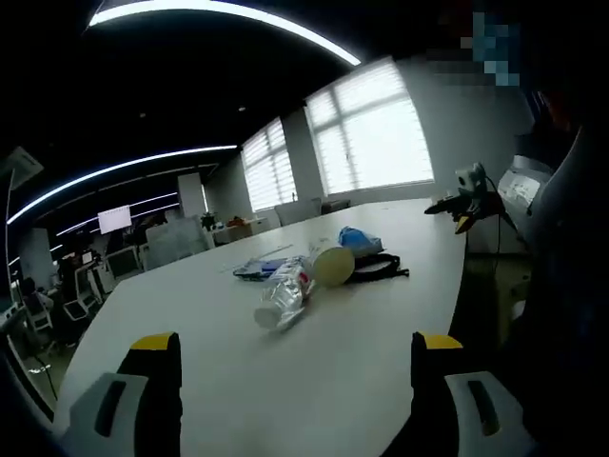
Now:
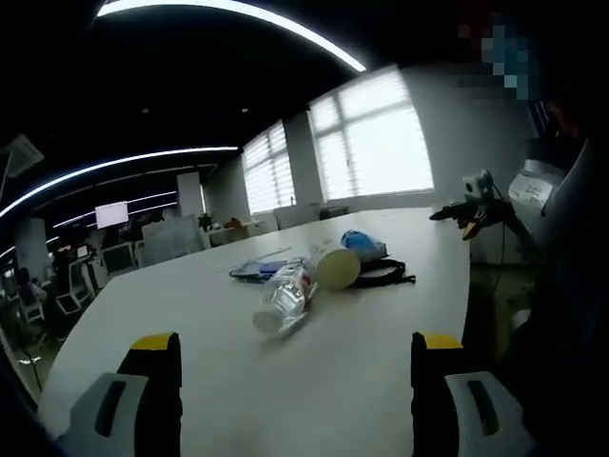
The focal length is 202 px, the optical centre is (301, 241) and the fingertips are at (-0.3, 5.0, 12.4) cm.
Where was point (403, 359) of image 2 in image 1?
[401, 355]
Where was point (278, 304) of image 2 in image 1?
[277, 301]
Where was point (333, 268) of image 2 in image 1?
[328, 265]
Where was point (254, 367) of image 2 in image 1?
[255, 364]
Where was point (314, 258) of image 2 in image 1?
[311, 256]
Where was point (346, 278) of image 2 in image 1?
[341, 275]
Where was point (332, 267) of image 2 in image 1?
[327, 264]
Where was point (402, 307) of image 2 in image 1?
[397, 301]
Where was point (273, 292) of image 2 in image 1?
[272, 289]
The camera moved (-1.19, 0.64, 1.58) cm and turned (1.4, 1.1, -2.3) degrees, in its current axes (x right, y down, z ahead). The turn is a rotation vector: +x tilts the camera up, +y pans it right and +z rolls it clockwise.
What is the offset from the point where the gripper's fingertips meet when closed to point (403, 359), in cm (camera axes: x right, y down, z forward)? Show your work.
In image 1: (401, 355)
Lens distortion: too large to triangulate
Estimated depth: about 14.3 cm
Right of the camera: about 9.3 cm
Down from the camera: about 10.6 cm
From the fingertips = (right, down, depth) - fingertips = (9.3, 10.6, 14.3) - (-0.3, 5.0, 12.4) = (9.6, 5.6, 1.9) cm
Would closing now pinch that exact spot? no
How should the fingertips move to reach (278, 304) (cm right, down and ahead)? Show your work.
In image 1: (277, 301)
Lens distortion: small
Corrected for the turn = (277, 301) rotated by (-1.4, -1.1, 2.3) degrees = (270, 305)
Shift in x = 270 - 278 = -8 px, too small to triangulate
Estimated depth: about 22.2 cm
Right of the camera: about -2.6 cm
Down from the camera: about 7.1 cm
From the fingertips = (right, down, depth) - fingertips = (-2.6, 7.1, 22.2) - (-0.3, 5.0, 12.4) = (-2.3, 2.1, 9.8) cm
Would closing now pinch that exact spot? no
